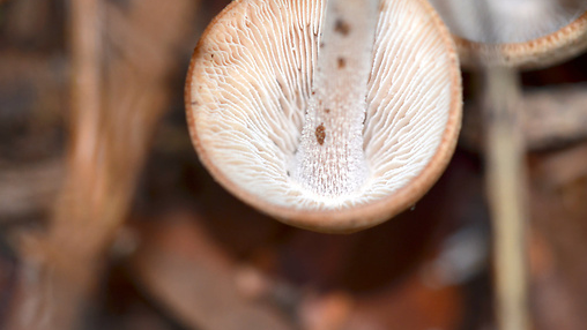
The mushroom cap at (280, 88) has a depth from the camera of 7 cm.
